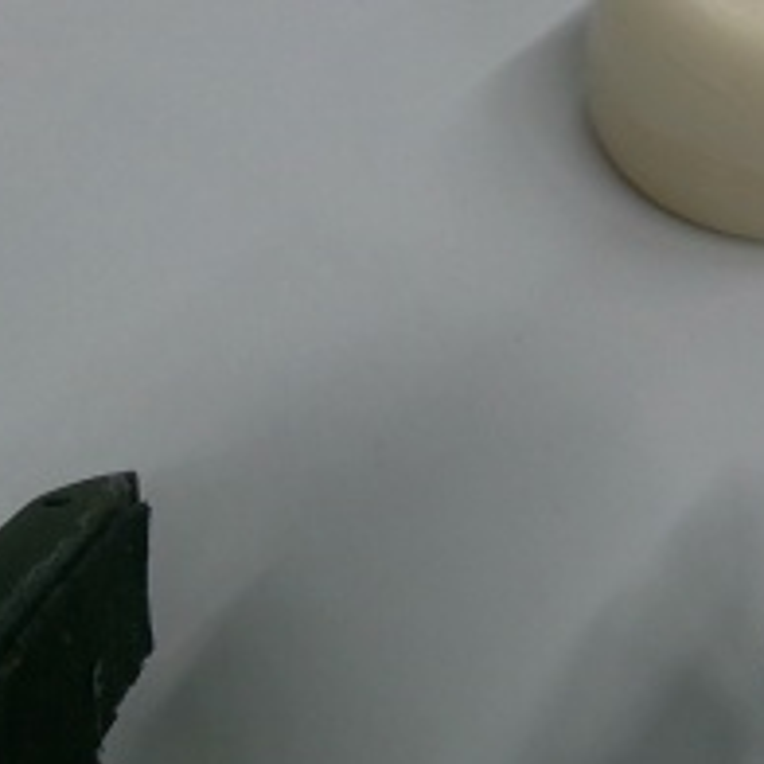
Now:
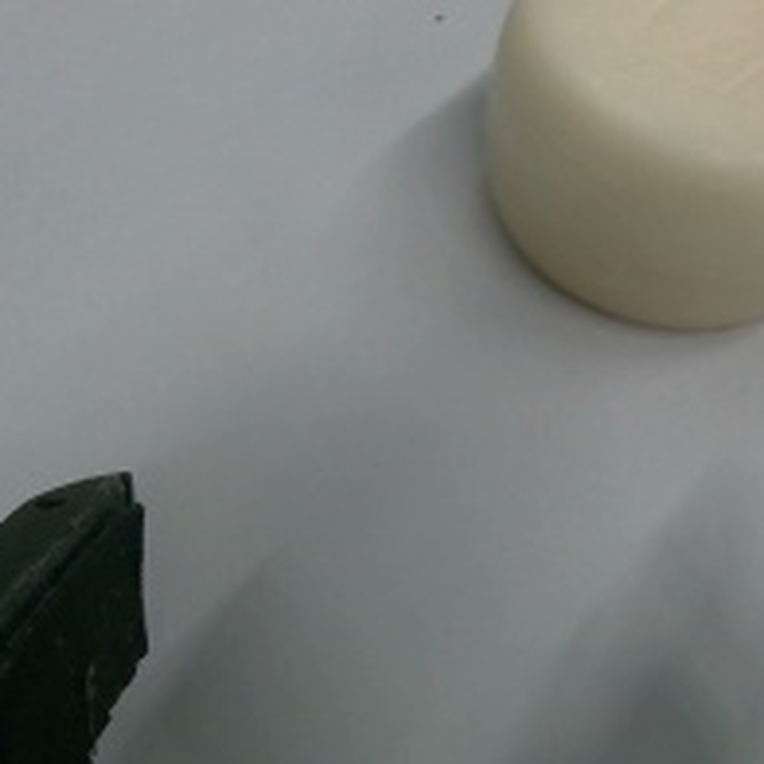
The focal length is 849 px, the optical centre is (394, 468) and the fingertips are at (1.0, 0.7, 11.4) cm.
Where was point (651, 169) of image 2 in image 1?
[758, 67]
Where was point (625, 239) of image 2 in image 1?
[727, 142]
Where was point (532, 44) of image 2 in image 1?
out of view
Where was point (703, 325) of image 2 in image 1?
out of view
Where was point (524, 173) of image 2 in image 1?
[626, 83]
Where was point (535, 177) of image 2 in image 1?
[641, 83]
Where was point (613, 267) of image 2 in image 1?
[711, 173]
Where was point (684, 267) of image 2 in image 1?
out of view
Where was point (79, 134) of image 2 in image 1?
[197, 69]
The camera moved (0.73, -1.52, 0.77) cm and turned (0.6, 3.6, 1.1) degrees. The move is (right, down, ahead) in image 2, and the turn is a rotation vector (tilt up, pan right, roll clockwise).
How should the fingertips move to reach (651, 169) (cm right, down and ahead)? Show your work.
Same point in image 1: (758, 67)
Lens distortion: small
Corrected for the turn = (758, 67) rotated by (-0.6, -3.6, -1.1) degrees = (687, 81)
Parallax in y = 81 - 169 = -88 px
Pixels from centre = 81 - 468 = -387 px
Depth = (focal length * move down - pixels from centre * move ahead) / parallax = (849 * (-1.52) - (-387) * 0.77) / (-88) = (-1290.48 - (-297.99)) / (-88) = -992.49 / (-88) = 11.3 cm
Right of the camera = (x - centre x) * depth / focal length = (651 - 394) * 11.3 / 849 = 3.4 cm
Down from the camera = (y - centre y) * depth / focal length = (169 - 468) * 11.3 / 849 = -4.0 cm
Offset = (right, down, depth) - fingertips = (3.4, -4.0, 11.3) - (1.0, 0.7, 11.4) = (2.4, -4.7, -0.1) cm
Between the fingers? no
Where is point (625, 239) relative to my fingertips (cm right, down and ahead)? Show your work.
Same point in image 1: (727, 142)
Lens distortion: small
Corrected for the turn = (727, 142) rotated by (-0.6, -3.6, -1.1) degrees = (660, 154)
Parallax in y = 154 - 239 = -85 px
Pixels from centre = 154 - 468 = -314 px
Depth = (focal length * move down - pixels from centre * move ahead) / parallax = (849 * (-1.52) - (-314) * 0.77) / (-85) = (-1290.48 - (-241.78)) / (-85) = -1048.7 / (-85) = 12.3 cm
Right of the camera = (x - centre x) * depth / focal length = (625 - 394) * 12.3 / 849 = 3.3 cm
Down from the camera = (y - centre y) * depth / focal length = (239 - 468) * 12.3 / 849 = -3.3 cm
Offset = (right, down, depth) - fingertips = (3.3, -3.3, 12.3) - (1.0, 0.7, 11.4) = (2.3, -4.0, 0.9) cm
Between the fingers? no
